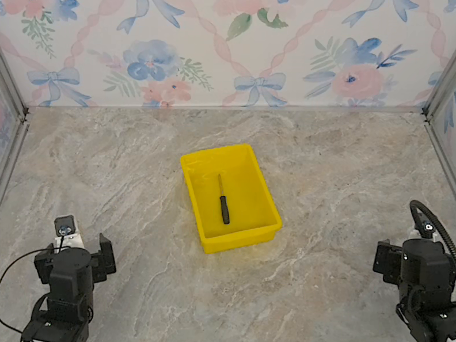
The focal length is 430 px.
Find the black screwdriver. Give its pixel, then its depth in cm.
(223, 198), 102.9 cm
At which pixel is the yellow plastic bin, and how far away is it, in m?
(255, 217), 0.988 m
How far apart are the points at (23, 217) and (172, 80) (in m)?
0.518
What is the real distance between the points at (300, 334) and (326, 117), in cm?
60.6
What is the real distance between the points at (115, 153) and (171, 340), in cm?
49.7
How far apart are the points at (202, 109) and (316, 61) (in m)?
0.336
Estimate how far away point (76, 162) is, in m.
1.110
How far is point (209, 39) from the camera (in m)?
1.084
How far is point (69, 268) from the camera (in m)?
0.651
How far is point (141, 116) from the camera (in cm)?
121.2
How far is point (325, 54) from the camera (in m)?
1.124
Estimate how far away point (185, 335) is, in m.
0.846
